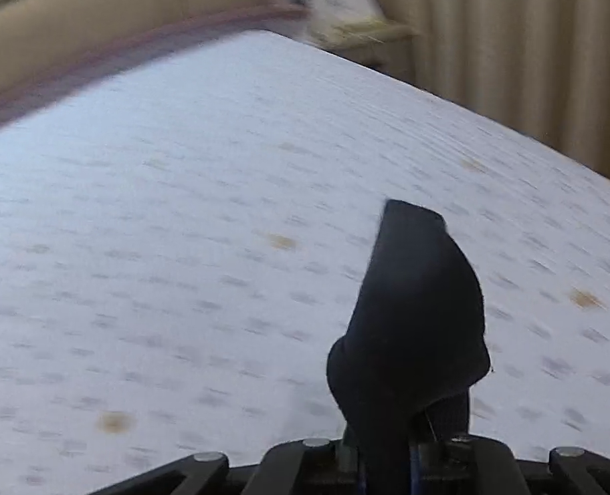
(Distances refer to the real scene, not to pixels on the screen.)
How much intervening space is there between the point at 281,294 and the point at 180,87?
0.78m

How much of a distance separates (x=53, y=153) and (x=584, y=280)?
2.941 ft

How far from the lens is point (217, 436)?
0.954 ft

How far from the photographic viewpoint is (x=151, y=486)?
81mm

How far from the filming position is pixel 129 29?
135.9 centimetres

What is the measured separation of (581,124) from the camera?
40.24 inches

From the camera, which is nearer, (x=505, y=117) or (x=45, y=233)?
(x=45, y=233)

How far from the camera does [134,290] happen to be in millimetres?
438

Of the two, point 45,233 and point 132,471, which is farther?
point 45,233

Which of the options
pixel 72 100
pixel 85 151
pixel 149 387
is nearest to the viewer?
pixel 149 387

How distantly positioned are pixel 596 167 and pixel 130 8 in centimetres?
139.1

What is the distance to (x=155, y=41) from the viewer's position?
53.09 inches

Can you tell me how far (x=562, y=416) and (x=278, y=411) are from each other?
0.576 ft

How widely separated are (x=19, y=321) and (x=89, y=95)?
3.160 feet

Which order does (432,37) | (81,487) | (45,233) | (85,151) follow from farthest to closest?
1. (432,37)
2. (85,151)
3. (45,233)
4. (81,487)

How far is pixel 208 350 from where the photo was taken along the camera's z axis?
14.04 inches

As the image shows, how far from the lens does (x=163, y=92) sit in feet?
3.35

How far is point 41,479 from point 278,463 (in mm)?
289

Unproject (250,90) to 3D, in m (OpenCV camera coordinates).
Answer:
(-0.107, -0.291, 0.887)

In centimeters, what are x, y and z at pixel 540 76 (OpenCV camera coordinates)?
(57.1, -45.0, 109.9)

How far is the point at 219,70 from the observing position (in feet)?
3.52

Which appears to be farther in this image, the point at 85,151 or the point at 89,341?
the point at 85,151

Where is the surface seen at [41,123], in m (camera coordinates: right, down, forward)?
(-0.680, -0.328, 1.116)
